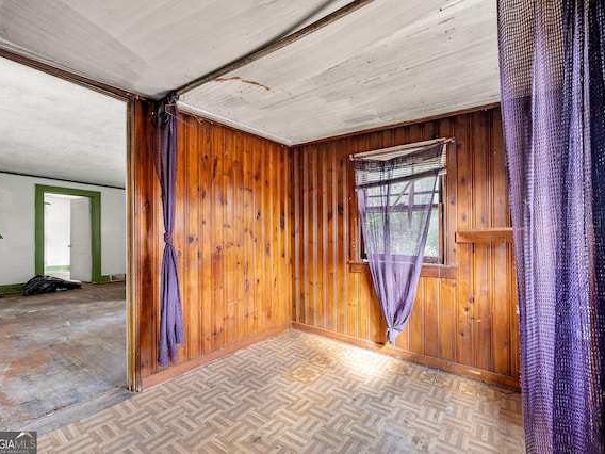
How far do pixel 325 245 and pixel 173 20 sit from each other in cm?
265

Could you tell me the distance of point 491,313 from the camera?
258 centimetres

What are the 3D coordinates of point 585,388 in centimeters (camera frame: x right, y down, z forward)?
(82, 47, 82)

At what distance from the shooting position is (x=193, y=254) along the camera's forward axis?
9.51ft

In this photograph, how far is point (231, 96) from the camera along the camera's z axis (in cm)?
253

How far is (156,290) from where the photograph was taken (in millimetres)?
2601

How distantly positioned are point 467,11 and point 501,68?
78 centimetres

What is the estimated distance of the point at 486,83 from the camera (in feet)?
7.19

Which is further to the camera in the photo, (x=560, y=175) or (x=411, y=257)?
(x=411, y=257)

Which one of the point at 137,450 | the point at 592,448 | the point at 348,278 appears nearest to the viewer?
the point at 592,448

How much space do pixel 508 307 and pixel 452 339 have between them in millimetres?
588

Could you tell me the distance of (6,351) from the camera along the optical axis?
10.7 ft

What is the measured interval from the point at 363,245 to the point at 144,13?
271 centimetres

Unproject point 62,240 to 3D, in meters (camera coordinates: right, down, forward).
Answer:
(-8.89, 0.49, 11.07)

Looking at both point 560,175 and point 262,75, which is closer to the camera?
point 560,175

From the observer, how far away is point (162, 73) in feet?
6.92

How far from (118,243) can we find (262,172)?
6.31 m

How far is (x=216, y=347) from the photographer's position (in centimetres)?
309

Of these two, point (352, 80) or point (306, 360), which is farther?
point (306, 360)

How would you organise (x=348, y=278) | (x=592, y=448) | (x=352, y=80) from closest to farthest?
(x=592, y=448) → (x=352, y=80) → (x=348, y=278)

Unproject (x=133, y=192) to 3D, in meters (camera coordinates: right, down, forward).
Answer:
(-1.40, -0.29, 2.46)

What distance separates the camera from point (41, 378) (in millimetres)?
2652

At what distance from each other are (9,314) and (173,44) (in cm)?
543
